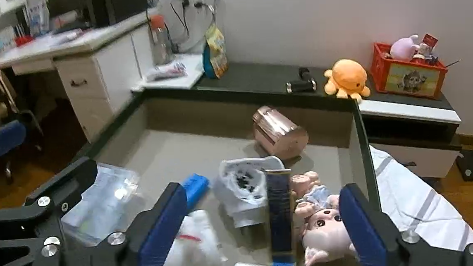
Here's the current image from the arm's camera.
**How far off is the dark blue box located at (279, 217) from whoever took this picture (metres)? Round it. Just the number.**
0.18

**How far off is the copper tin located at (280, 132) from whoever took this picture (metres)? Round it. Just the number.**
0.25

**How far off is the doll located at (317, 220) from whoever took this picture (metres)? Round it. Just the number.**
0.18

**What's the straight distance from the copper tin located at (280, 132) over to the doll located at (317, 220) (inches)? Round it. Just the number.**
4

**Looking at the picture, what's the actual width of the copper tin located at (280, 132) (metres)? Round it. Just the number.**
0.04

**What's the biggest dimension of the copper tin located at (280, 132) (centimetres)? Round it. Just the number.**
7

